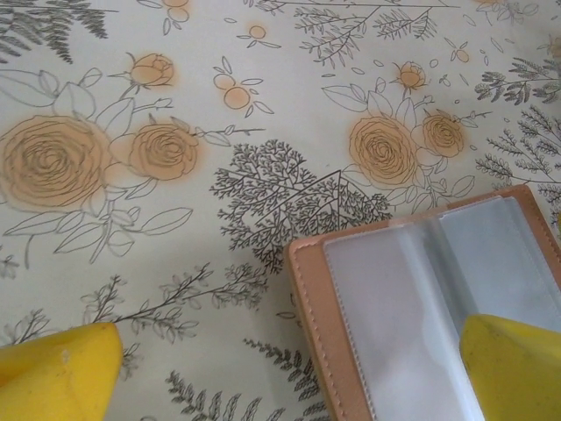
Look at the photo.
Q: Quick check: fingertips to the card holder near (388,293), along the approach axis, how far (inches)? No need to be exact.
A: About 2 inches.
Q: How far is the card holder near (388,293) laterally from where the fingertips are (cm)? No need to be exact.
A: 4 centimetres right, approximately.
